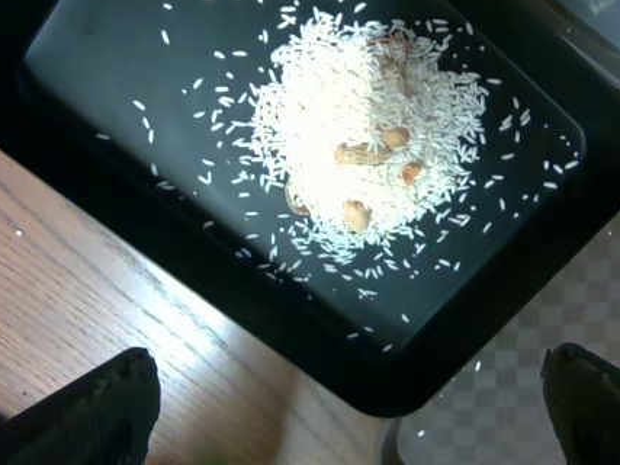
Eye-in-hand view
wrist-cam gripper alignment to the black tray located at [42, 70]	Left 15.1 cm and up 3.0 cm
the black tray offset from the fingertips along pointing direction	16.6 cm
